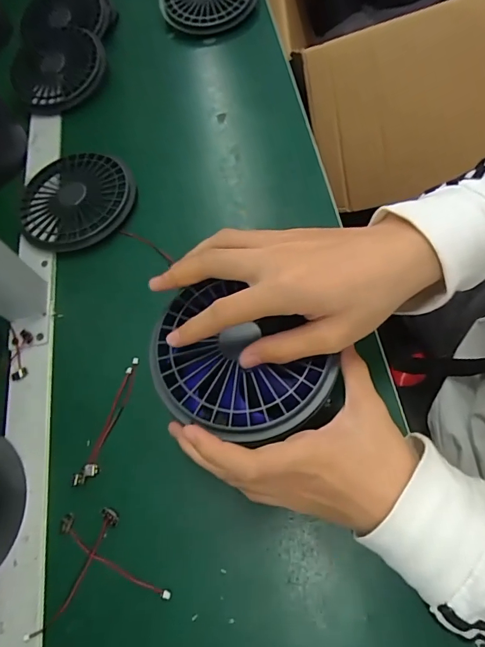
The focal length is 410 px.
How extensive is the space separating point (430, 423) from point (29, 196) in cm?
51.6

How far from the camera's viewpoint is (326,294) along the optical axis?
24.7 cm

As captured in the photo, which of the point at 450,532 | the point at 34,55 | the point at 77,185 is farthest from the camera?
the point at 34,55

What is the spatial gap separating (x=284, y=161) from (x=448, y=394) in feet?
1.05

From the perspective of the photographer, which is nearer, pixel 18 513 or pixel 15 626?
pixel 15 626

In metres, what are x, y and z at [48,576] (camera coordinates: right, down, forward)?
(-0.147, 0.192, 0.312)

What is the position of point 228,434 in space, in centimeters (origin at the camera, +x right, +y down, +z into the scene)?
(-0.9, 7.3, 27.0)

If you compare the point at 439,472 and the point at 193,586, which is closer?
the point at 439,472

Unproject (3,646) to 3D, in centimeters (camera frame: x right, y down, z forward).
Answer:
(-17.3, 23.4, 29.9)

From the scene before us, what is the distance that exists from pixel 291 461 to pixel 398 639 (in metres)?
0.15

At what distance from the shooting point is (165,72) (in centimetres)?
55.2

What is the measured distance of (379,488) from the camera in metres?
0.26

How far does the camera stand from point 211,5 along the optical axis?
0.56 metres

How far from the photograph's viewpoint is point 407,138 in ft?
2.05

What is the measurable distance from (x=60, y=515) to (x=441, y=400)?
15.62 inches

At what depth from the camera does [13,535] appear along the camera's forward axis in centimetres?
33.1

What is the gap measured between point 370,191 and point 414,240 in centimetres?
46.6

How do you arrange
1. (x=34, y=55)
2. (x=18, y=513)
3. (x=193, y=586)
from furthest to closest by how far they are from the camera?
(x=34, y=55), (x=18, y=513), (x=193, y=586)

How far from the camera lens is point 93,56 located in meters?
0.54

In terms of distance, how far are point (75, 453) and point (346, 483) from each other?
0.23 metres

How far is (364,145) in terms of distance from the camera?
0.63m

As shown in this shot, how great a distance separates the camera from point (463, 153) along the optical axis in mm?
624

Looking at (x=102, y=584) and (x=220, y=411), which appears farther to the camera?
(x=102, y=584)
